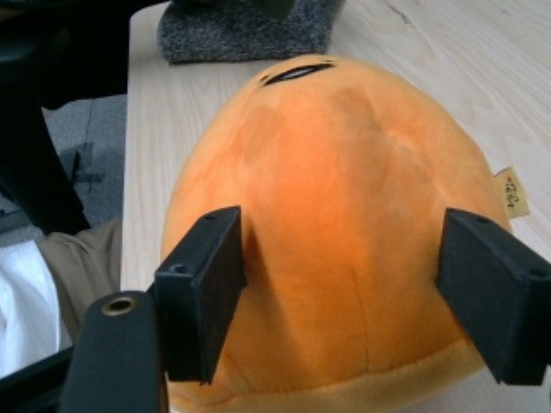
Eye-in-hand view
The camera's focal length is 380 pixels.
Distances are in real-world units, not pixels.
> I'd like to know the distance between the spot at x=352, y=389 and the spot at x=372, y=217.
The distance from the spot at x=352, y=389 to the spot at x=372, y=217 is 4.3 cm.
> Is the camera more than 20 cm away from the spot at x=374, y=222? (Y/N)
N
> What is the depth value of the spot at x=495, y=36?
The distance from the camera to the spot at x=495, y=36 comes out to 29.8 cm.
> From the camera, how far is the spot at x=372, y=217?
The z-distance from the camera to the spot at x=372, y=217 is 8.9 cm.
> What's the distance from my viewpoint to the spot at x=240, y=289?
The spot at x=240, y=289 appears at a camera distance of 9.1 cm.
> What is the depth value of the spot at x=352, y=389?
The camera is separated from the spot at x=352, y=389 by 9.1 cm.
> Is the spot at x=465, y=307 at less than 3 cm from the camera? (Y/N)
N
